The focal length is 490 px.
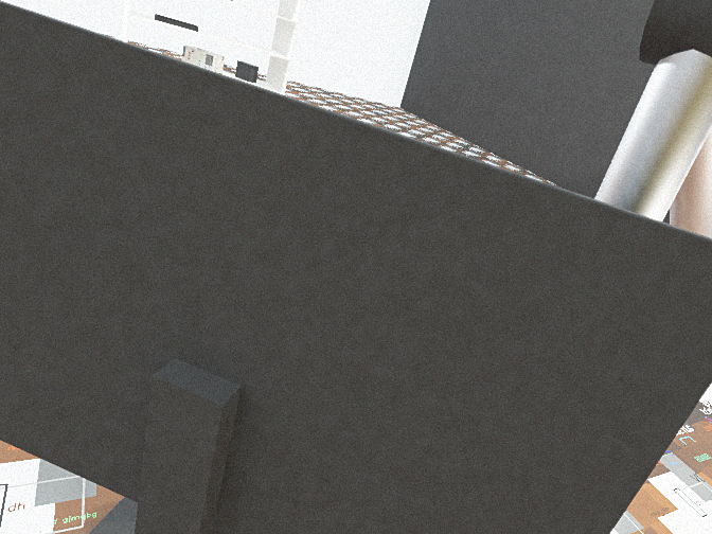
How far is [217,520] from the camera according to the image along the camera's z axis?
1.392 ft

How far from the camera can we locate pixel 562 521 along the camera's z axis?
1.064 ft

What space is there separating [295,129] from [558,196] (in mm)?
154

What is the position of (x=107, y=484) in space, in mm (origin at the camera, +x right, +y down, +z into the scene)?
(-218, 192, 450)

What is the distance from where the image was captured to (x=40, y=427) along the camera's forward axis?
0.449m

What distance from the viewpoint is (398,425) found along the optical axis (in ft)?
1.107

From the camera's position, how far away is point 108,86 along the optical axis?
1.038ft

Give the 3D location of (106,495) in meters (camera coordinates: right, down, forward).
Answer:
(-0.278, 0.255, 0.569)

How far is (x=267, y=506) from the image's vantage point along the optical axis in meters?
0.401

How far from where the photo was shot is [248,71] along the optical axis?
6.377 ft

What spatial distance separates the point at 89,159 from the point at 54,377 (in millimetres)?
196

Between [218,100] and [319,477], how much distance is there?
275 mm

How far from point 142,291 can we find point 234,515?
203 mm

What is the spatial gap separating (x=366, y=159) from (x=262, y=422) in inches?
8.40

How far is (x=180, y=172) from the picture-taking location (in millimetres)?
322

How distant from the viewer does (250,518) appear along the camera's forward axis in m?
0.412

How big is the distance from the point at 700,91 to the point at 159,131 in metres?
0.337

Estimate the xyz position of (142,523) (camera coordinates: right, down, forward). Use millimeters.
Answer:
(-172, 208, 411)
